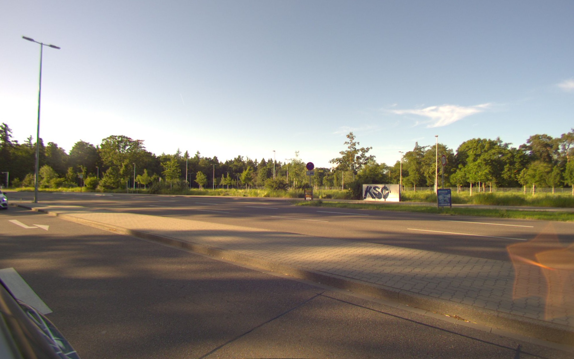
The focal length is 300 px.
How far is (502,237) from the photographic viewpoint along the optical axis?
7.85m

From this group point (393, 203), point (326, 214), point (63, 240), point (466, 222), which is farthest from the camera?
point (393, 203)

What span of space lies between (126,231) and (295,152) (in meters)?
47.8

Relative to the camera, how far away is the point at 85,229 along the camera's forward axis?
32.5 feet

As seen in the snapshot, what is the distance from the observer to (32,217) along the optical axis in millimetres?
14220

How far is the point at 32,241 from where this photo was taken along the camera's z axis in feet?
26.0

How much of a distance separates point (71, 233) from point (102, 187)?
57360 mm

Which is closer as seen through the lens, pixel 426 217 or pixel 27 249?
pixel 27 249

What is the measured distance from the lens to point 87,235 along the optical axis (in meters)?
8.85

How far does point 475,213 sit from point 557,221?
3.07 metres

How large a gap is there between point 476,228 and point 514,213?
265 inches

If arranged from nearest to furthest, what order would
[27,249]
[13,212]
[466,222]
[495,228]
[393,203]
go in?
[27,249] < [495,228] < [466,222] < [13,212] < [393,203]

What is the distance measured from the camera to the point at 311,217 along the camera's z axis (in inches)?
519

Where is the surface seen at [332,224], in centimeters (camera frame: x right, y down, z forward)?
(179, 161, 1062)

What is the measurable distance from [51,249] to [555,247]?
11.5 m

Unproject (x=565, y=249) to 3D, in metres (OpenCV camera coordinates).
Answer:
(6.05, 1.47, 6.37)

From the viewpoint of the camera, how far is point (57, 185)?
242 feet

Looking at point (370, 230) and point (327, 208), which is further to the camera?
point (327, 208)

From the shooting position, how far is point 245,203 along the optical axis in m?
24.6

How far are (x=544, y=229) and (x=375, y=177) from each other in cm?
1787

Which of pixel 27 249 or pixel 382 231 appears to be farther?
pixel 382 231

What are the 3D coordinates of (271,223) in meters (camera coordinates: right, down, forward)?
(-0.39, 1.62, 10.98)

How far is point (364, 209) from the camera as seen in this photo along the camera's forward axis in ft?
58.7
